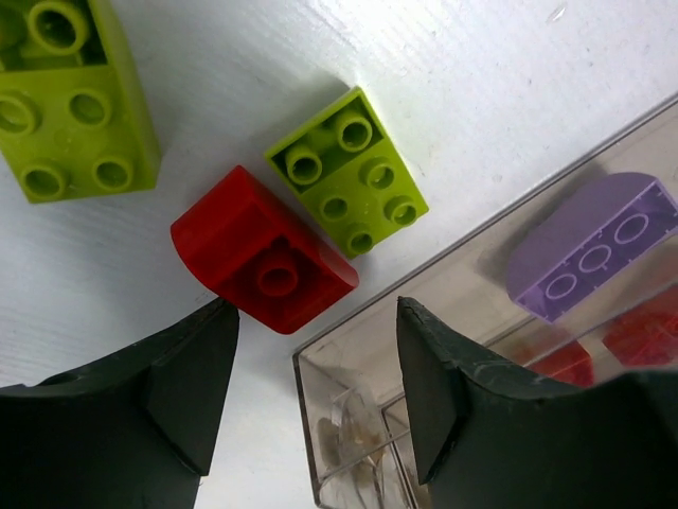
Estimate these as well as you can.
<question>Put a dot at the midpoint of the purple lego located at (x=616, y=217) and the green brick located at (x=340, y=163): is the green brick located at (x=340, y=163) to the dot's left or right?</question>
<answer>left</answer>
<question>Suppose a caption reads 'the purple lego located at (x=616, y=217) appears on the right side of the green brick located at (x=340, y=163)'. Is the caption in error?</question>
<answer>no</answer>
